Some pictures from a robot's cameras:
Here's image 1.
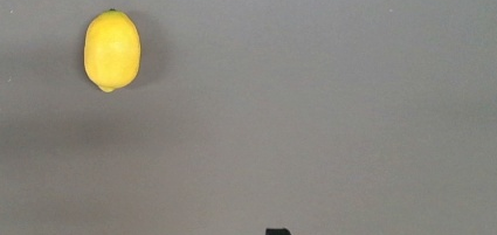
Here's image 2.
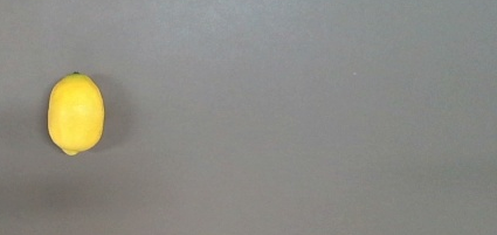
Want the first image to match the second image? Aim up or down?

Up

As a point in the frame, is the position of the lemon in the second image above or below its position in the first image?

Below

